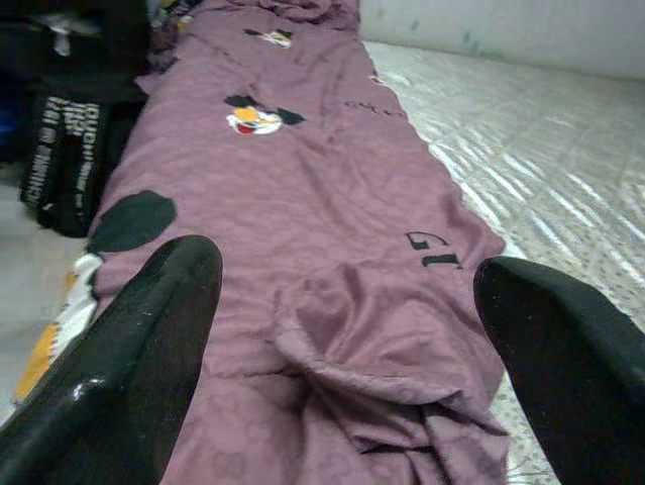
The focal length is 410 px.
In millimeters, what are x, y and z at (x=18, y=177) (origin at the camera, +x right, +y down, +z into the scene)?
(-825, -177, 1114)

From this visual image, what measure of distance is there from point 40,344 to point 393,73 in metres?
0.972

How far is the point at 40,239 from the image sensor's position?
3.108 ft

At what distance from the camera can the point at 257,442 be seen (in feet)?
0.708

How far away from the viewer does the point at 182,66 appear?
0.757 meters

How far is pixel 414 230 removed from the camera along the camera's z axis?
0.447 metres

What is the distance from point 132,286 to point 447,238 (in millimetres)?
405

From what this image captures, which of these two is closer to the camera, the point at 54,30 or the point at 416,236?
the point at 416,236

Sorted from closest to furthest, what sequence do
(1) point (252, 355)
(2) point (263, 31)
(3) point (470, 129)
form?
(1) point (252, 355), (3) point (470, 129), (2) point (263, 31)

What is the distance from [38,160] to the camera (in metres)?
0.876

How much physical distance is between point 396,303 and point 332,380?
0.077 metres

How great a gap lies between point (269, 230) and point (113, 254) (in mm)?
141

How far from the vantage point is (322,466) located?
19.5 cm

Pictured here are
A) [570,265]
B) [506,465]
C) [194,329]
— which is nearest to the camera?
[194,329]

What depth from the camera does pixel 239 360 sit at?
0.893ft

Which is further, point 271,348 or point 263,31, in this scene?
point 263,31

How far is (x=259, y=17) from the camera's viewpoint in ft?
3.606

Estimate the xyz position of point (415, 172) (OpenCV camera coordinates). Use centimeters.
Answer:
(12.3, -9.4, 54.7)

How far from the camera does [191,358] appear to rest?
0.083 m

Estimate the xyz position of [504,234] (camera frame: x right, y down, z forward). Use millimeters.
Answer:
(230, -10, 518)

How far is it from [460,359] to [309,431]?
96 mm

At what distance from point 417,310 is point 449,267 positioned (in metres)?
0.155
